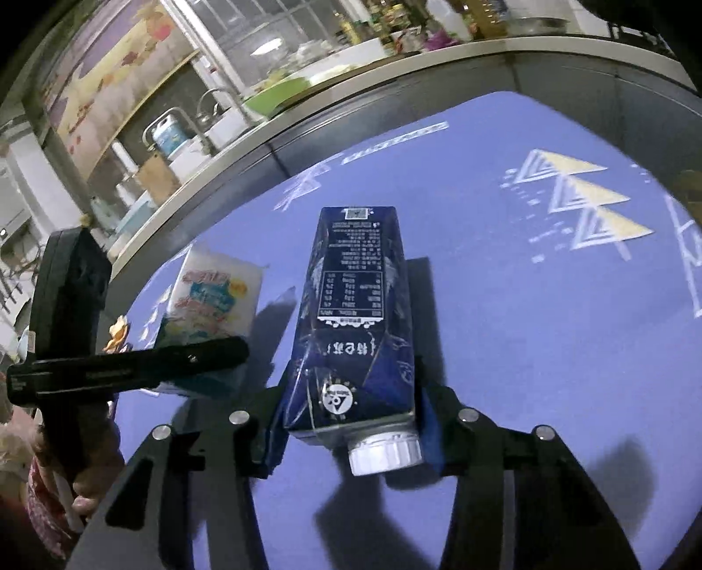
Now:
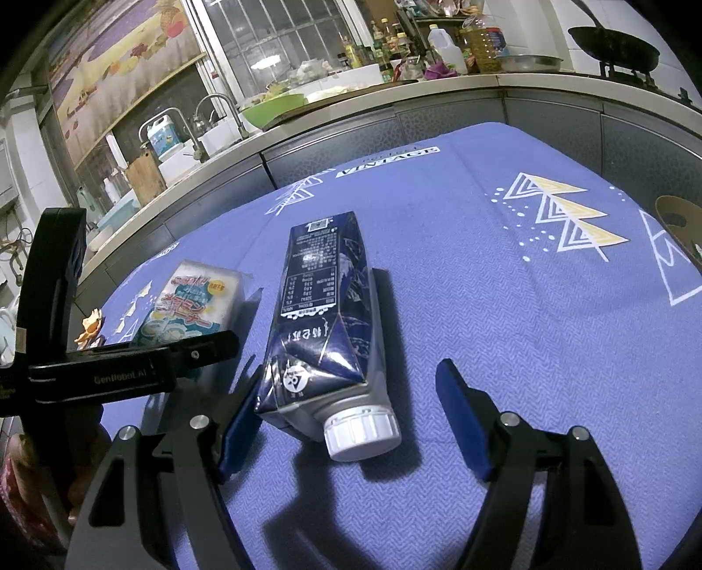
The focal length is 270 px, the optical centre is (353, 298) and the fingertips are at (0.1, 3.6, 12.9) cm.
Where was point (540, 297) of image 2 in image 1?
[554, 307]
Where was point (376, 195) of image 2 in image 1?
[382, 183]
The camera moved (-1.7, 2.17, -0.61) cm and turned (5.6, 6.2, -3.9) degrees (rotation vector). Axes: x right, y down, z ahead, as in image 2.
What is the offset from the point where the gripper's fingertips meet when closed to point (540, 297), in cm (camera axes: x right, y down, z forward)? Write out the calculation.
Match in image 1: (554, 307)
Lens distortion: too large to triangulate
Depth by eye ≈ 12.4 cm
Right of the camera ≈ 10.4 cm
Down from the camera ≈ -0.1 cm
Offset = (right, down, depth) - fingertips = (10.4, -0.1, 12.4) - (0.1, 3.6, 12.9) = (10.3, -3.7, -0.5) cm
Would closing now pinch that exact spot? no
